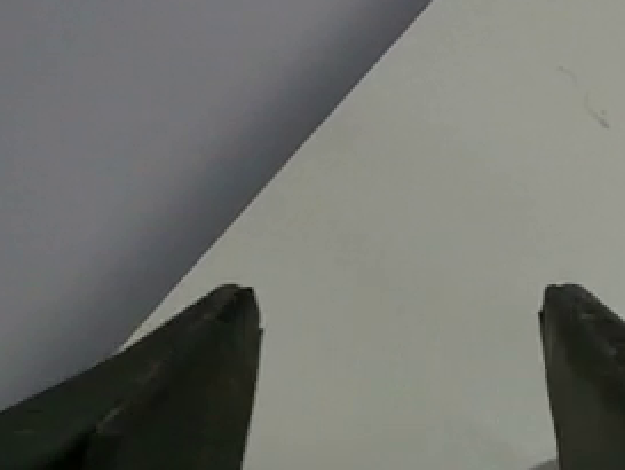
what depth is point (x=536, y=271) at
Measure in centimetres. approximately 39.5 centimetres
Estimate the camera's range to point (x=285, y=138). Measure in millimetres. approximately 509 millimetres
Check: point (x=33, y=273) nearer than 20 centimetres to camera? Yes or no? no
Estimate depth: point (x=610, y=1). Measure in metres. approximately 0.467 metres
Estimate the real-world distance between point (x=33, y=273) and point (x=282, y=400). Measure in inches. approximately 5.1 inches
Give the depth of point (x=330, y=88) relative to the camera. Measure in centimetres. approximately 51.7 centimetres
